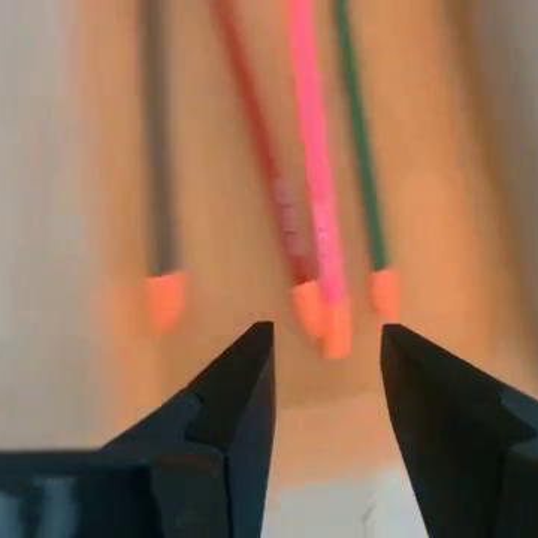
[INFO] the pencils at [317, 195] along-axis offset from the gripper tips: 12.8cm
